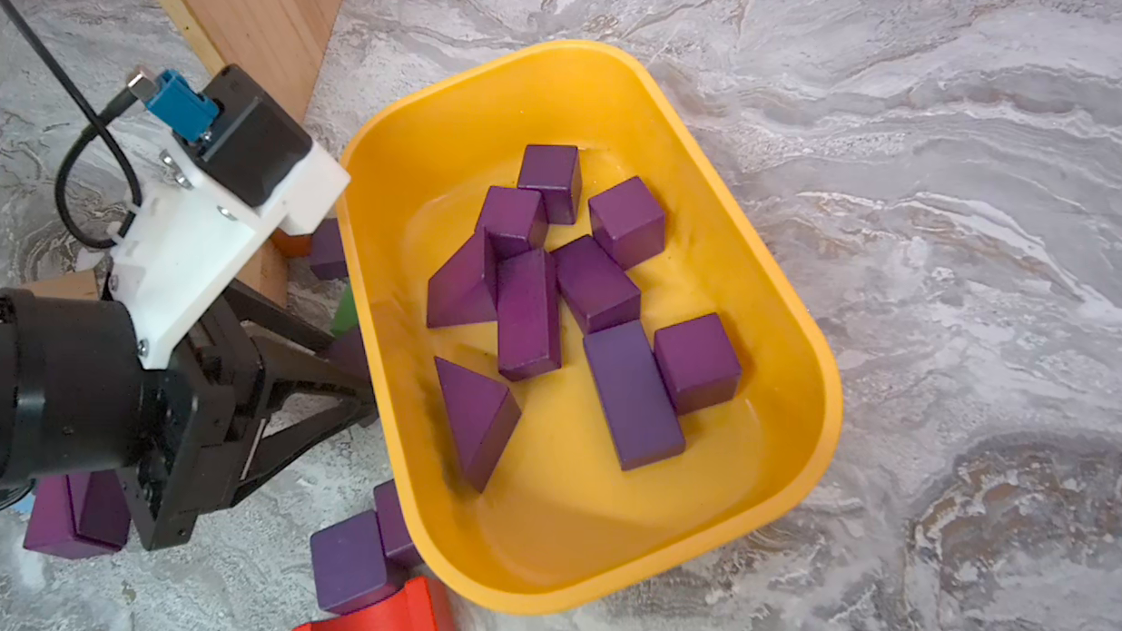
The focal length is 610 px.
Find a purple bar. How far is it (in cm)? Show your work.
Position in the image: (528, 308)
Endpoints: (529, 251), (529, 377)
Size in the image = 377 - 251 = 126 px
Actual size ≈ 6.2 cm
Distance from the camera = focal length * actual size / size in the image = 610 * 6.2 / 126 = 30.0 cm
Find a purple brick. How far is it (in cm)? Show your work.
Position in the image: (619, 353)
Endpoints: (611, 327), (655, 461)
Size in the image = sqrt((655 - 611)^2 + (461 - 327)^2) = 141 px
Actual size ≈ 6.2 cm
Distance from the camera = focal length * actual size / size in the image = 610 * 6.2 / 141 = 26.8 cm
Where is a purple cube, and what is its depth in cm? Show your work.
Position in the image: (625, 210)
Endpoints: (611, 189), (646, 258)
Size in the image = sqrt((646 - 611)^2 + (258 - 189)^2) = 77 px
Actual size ≈ 3.7 cm
Distance from the camera = focal length * actual size / size in the image = 610 * 3.7 / 77 = 29.3 cm
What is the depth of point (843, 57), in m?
0.370
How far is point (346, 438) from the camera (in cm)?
31.0
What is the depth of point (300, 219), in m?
0.219
